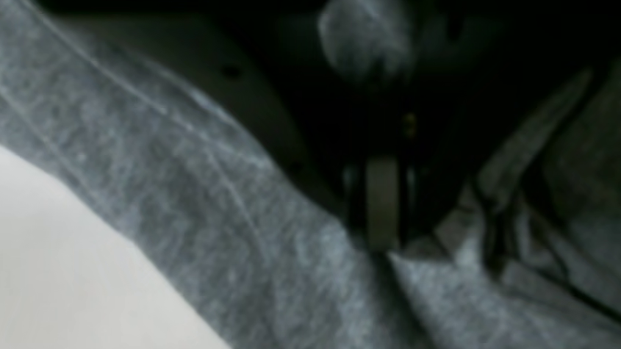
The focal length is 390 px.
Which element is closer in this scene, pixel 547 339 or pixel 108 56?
pixel 547 339

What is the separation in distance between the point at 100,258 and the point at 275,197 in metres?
0.063

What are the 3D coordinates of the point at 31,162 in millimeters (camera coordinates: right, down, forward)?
(-92, -4, 151)

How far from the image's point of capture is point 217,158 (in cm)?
13.5

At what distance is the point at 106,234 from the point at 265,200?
5.6 centimetres

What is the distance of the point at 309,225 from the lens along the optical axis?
5.05 inches

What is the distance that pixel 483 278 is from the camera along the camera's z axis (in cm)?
11.3

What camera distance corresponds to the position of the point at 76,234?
0.147 m

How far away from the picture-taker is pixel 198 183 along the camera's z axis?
0.447 feet

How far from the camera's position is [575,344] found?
10.5 cm

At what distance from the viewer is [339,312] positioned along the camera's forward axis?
0.406 feet

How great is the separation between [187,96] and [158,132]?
15mm

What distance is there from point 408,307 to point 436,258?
0.72 inches

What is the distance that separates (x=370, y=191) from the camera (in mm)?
99

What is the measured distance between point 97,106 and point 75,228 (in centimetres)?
4.2

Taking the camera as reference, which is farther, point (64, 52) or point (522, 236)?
point (64, 52)

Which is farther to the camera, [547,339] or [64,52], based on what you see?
[64,52]

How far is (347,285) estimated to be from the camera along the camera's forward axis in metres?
0.123

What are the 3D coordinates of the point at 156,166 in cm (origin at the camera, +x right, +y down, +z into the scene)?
(-4.9, -0.2, 13.7)

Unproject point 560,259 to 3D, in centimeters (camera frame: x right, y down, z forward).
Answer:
(7.7, 2.7, 11.2)

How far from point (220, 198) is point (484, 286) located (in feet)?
0.291
